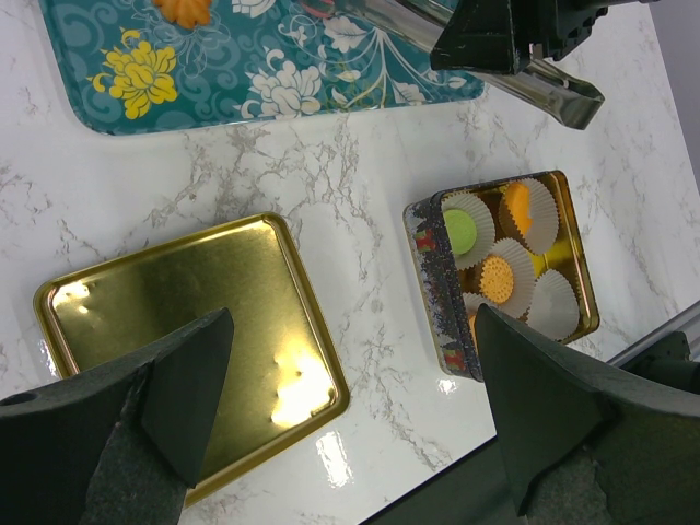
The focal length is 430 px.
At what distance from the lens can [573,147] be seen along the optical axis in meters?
0.529

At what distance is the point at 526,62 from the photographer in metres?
0.266

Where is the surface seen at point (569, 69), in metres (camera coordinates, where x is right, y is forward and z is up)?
(0.271, 0.540, 0.248)

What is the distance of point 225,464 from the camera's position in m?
0.313

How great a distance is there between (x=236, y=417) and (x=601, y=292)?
451 millimetres

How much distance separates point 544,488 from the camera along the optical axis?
0.313 ft

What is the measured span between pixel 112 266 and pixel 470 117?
0.370 m

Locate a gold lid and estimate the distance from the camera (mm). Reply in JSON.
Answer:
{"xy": [197, 290], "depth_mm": 317}

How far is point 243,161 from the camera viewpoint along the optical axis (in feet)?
1.130

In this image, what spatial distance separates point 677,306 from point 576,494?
66.2 centimetres

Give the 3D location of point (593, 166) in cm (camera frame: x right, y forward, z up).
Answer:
(30.3, 54.4, 12.5)

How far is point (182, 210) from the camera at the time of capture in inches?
12.62

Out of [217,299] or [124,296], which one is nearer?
[124,296]

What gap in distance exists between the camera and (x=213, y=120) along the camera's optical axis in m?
0.333

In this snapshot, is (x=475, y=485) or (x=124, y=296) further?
(x=475, y=485)

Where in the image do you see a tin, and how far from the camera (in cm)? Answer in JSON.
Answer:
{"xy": [435, 287], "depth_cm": 38.6}

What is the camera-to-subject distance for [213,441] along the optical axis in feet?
1.022

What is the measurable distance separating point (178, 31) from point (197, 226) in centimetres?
15.2

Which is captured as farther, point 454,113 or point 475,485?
point 454,113
